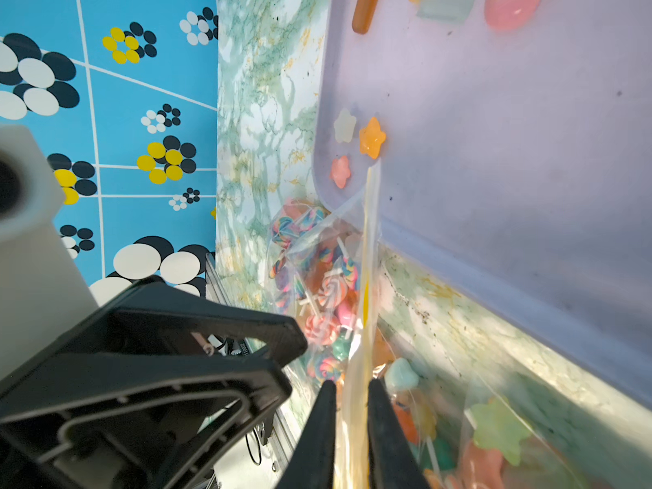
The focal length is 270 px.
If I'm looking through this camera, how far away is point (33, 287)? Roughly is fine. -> 11 cm
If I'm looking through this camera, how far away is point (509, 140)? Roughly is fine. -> 11 cm
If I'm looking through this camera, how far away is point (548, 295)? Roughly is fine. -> 10 cm
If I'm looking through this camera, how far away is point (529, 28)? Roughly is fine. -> 10 cm
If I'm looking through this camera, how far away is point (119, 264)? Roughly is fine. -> 58 cm
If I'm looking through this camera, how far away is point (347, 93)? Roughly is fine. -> 19 cm
